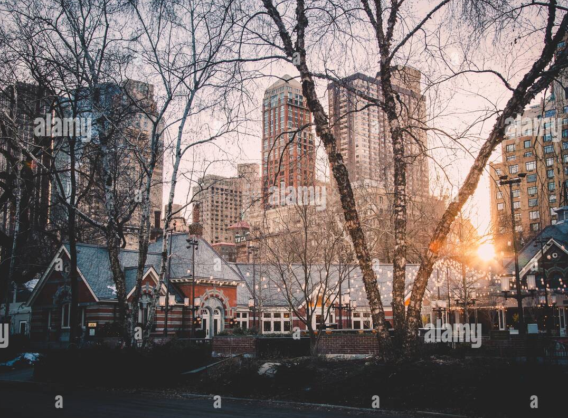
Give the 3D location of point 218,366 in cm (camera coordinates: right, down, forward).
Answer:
(-246, 590, 1955)

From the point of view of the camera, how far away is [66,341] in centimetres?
3848

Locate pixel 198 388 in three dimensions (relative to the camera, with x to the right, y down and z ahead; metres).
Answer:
(-2.68, 5.62, 16.27)

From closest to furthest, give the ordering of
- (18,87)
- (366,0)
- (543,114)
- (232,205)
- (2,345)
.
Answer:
(543,114) < (366,0) < (18,87) < (2,345) < (232,205)

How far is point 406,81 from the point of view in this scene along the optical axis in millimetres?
13434

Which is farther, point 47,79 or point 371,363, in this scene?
point 47,79

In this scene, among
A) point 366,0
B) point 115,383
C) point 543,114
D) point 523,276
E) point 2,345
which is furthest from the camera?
point 523,276

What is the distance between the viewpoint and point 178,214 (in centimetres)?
2050

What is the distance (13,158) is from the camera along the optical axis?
22098 mm

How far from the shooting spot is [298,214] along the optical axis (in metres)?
24.5

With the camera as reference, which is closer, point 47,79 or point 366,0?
point 366,0

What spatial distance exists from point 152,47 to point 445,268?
33579 mm

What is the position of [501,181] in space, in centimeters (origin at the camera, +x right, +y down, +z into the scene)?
(658, -82, 1570)

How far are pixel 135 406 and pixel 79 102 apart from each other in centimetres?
1349

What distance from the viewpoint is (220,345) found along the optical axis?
27.0 m

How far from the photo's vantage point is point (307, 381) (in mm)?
14279

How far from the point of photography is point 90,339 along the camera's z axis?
32259 mm

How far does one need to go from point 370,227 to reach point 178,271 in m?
29.2

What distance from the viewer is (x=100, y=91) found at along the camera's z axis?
19.2 meters

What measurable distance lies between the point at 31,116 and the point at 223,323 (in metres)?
27.4

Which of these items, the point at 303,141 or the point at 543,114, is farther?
the point at 303,141

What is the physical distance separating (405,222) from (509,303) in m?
39.7

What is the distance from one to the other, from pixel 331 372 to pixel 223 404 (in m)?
3.06
